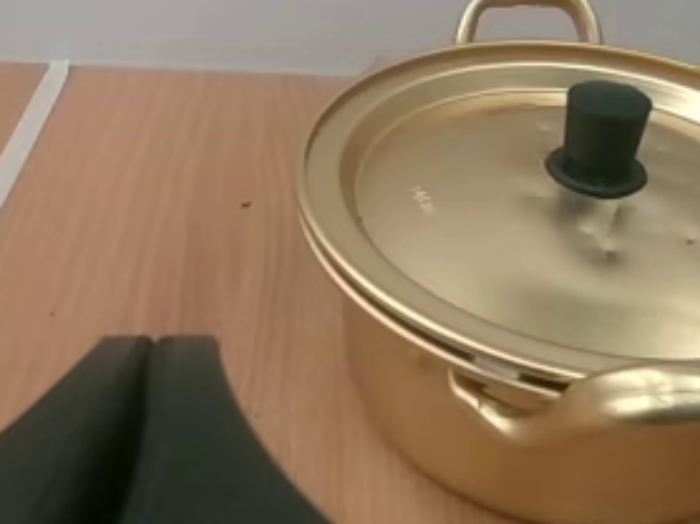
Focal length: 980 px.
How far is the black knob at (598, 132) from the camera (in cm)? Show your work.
Physical size ≈ 3.2 cm
Endpoints: (594, 195), (603, 79)
Size in the image = sqrt((603 - 594)^2 + (195 - 79)^2) = 116 px
Distance = focal length * physical size / size in the image = 980 * 3.2 / 116 = 27.0 cm
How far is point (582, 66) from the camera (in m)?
0.34
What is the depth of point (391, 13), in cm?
47.8
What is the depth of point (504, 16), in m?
0.47
